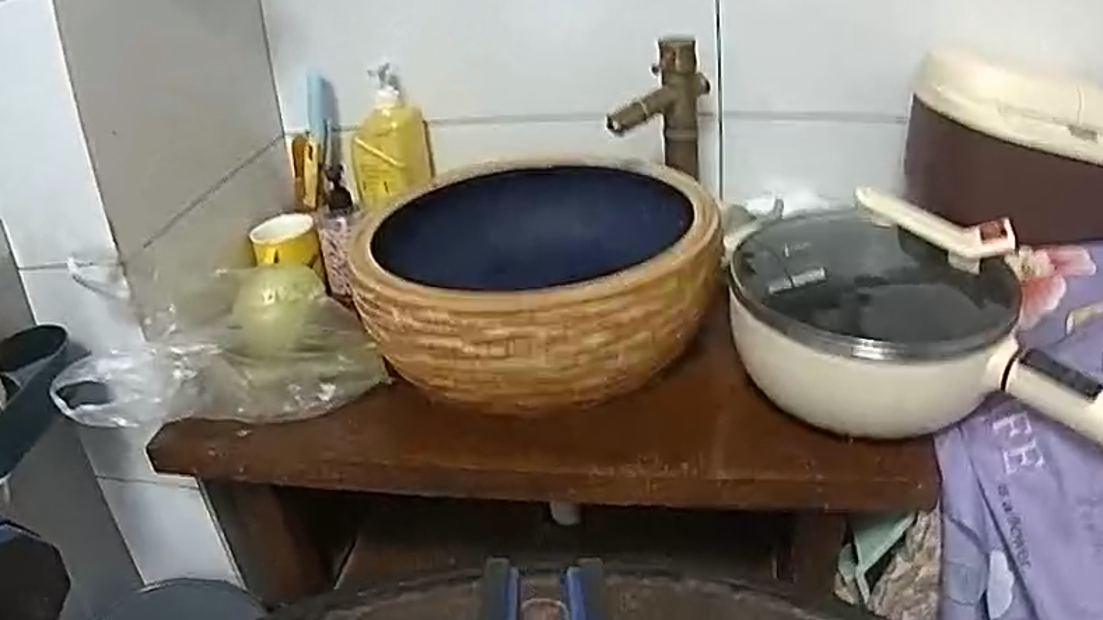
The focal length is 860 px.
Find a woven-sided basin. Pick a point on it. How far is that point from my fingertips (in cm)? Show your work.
Where the fingertips would meet: pixel (542, 599), depth ≈ 12.9 cm
Woven-sided basin: pixel (588, 301), depth ≈ 73.9 cm
Forward = object depth - fingertip depth = 73.9 - 12.9 = 61.0 cm
Right of the fingertips ≈ 4.5 cm
Down from the fingertips ≈ -8.9 cm
Total distance = sqrt(forward^2 + right^2 + down^2) = sqrt(61.0^2 + 4.5^2 + (-8.9)^2) = 61.8 cm
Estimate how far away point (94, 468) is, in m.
1.006
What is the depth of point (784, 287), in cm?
76.3
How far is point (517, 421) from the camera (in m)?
0.837
